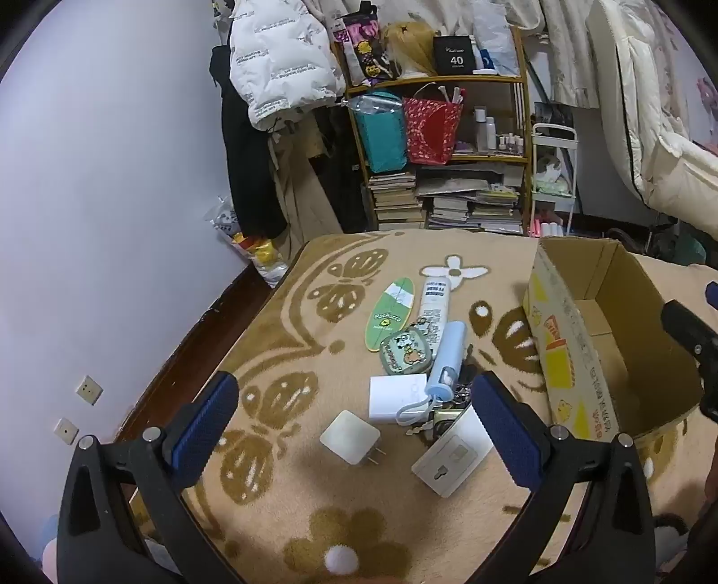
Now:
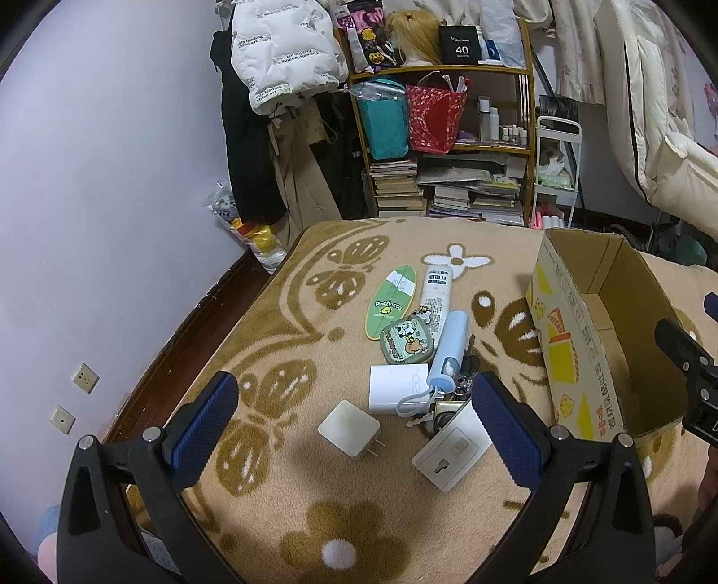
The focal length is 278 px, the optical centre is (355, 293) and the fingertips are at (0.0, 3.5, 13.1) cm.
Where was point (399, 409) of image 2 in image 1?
[398, 418]
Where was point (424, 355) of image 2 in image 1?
[423, 365]
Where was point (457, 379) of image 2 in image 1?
[455, 388]
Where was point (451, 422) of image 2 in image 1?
[450, 430]
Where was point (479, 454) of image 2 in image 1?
[477, 460]
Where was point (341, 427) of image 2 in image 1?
[342, 436]
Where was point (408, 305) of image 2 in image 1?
[406, 317]
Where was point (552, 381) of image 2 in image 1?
[549, 387]
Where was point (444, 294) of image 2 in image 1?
[442, 305]
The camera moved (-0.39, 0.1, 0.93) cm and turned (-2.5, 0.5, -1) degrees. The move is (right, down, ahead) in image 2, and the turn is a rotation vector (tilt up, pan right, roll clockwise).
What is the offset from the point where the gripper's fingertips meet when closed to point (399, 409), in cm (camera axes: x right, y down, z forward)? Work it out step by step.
In image 1: (398, 418)
Lens distortion: small
Corrected for the turn = (398, 418) rotated by (2.5, -0.5, 1) degrees = (393, 404)
Shift in x = 393 - 399 = -6 px, too small to triangulate
Depth ≈ 25.6 cm
Right of the camera ≈ 4.4 cm
Down from the camera ≈ 11.6 cm
Offset = (right, down, depth) - fingertips = (4.4, 11.6, 25.6) - (0.0, 3.5, 13.1) = (4.4, 8.1, 12.5) cm
Is that point where the fingertips would close? no
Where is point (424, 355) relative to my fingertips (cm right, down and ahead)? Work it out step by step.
In image 1: (423, 365)
Lens distortion: small
Corrected for the turn = (423, 365) rotated by (2.5, -0.5, 1) degrees = (419, 353)
Shift in x = 419 - 424 = -5 px, too small to triangulate
Depth ≈ 29.6 cm
Right of the camera ≈ 7.7 cm
Down from the camera ≈ 6.8 cm
Offset = (right, down, depth) - fingertips = (7.7, 6.8, 29.6) - (0.0, 3.5, 13.1) = (7.7, 3.3, 16.5) cm
Is that point where the fingertips would close? no
